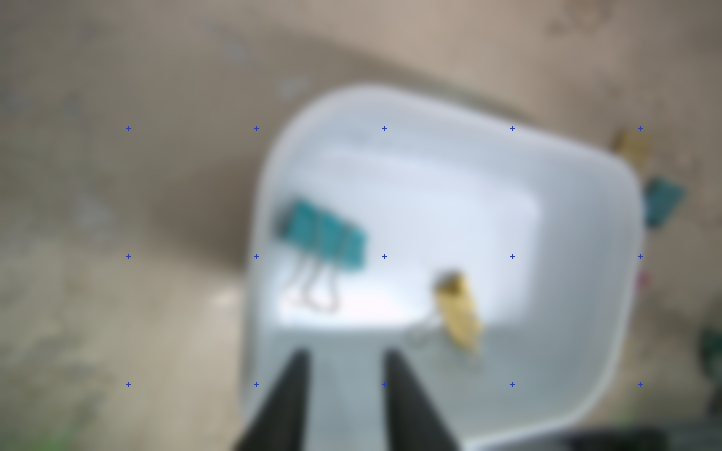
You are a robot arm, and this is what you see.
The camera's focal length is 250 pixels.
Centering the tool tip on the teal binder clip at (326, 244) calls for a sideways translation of 14mm left.
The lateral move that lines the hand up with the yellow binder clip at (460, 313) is 84mm right.
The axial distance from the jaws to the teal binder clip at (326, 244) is 66mm.
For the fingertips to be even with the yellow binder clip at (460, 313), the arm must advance 76mm.
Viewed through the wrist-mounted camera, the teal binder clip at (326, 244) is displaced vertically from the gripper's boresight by 7mm up.
